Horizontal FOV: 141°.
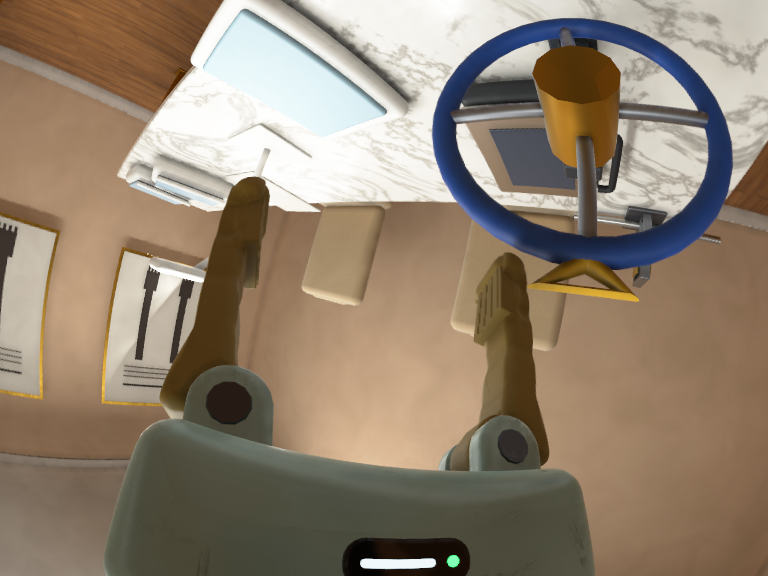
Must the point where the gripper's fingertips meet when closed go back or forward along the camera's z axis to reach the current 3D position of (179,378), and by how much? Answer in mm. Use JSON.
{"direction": "back", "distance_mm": 81}

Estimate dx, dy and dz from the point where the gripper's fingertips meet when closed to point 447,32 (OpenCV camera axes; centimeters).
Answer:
(7.9, -29.4, 15.4)

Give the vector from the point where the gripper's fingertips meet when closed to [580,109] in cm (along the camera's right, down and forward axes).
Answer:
(9.3, -6.3, -2.5)

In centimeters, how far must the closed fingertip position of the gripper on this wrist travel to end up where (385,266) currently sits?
223.2

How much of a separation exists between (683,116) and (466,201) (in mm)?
142

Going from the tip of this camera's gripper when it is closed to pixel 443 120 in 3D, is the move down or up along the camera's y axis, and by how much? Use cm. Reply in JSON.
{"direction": "up", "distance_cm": 8.4}

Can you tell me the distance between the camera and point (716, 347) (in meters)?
1.011

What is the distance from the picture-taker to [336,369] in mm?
2422

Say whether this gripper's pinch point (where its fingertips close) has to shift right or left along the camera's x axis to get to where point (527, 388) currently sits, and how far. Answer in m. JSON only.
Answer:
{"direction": "right", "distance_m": 0.043}

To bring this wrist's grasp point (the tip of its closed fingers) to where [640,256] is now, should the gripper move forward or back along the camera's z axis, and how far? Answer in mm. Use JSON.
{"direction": "back", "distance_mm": 30}

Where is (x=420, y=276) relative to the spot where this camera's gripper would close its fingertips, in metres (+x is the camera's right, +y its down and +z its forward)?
(0.257, -0.060, 2.046)

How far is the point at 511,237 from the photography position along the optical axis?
0.460 ft

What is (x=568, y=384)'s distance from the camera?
1505 millimetres

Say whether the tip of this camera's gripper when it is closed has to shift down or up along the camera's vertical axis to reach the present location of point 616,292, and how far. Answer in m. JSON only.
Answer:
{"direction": "down", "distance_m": 0.023}

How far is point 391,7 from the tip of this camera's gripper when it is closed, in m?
0.340

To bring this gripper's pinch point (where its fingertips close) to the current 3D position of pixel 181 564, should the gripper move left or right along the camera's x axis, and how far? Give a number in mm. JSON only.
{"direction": "left", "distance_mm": 24}

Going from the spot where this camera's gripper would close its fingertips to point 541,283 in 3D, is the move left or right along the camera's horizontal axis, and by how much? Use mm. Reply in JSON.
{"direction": "right", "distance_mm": 72}

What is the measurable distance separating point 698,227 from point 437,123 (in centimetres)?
15.9

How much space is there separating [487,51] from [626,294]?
18.3cm

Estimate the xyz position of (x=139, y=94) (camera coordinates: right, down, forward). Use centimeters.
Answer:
(-185.6, -146.9, 151.6)
